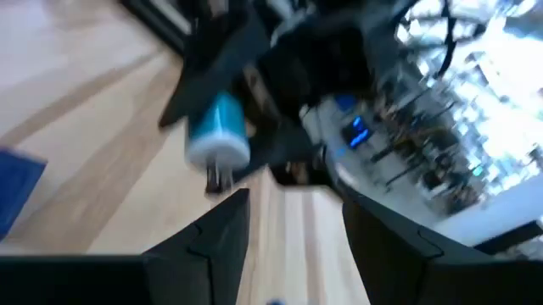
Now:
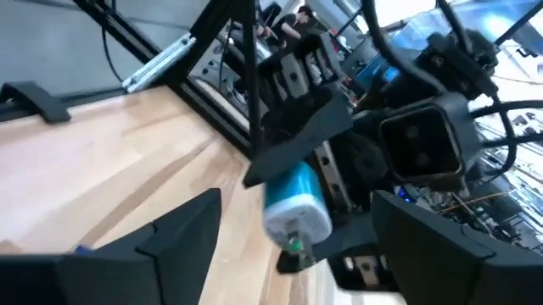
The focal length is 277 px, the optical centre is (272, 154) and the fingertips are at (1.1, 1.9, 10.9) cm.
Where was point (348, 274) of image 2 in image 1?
[286, 176]
